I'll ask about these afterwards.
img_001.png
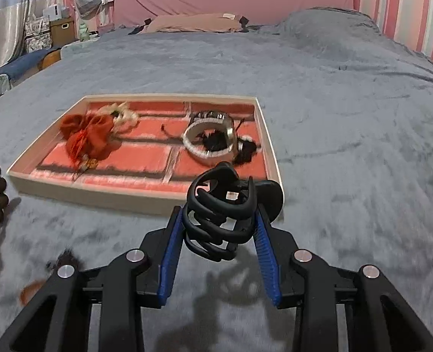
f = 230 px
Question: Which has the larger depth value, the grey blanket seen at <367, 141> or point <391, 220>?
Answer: The grey blanket seen at <367, 141>

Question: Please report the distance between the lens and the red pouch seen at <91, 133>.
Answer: 27.2 cm

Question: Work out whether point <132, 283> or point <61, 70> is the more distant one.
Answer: Point <61, 70>

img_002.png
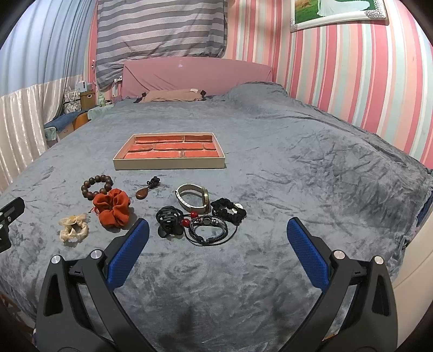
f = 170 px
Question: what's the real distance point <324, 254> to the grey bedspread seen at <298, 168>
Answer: 48.1 cm

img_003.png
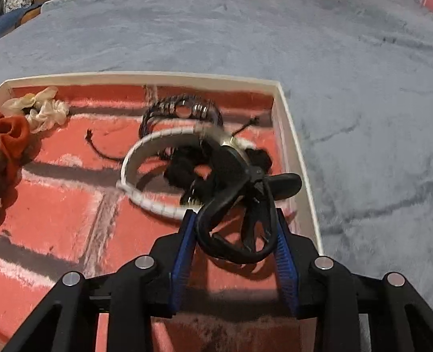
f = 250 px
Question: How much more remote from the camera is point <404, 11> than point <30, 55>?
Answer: 8.4 cm

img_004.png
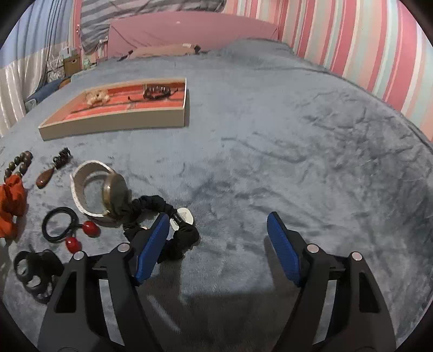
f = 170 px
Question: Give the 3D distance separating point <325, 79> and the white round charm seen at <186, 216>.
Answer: 57.9 cm

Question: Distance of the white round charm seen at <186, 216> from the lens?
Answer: 14.9 cm

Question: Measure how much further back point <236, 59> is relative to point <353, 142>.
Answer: 76.9 cm

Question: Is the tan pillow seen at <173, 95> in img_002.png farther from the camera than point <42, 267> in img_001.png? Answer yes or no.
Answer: Yes

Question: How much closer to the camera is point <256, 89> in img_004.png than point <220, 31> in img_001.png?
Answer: 82.6 cm

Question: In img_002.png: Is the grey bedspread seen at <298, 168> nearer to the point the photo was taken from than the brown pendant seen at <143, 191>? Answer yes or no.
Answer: No

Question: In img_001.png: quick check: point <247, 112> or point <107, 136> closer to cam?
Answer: Point <107, 136>

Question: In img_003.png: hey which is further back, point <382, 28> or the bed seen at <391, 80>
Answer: Point <382, 28>

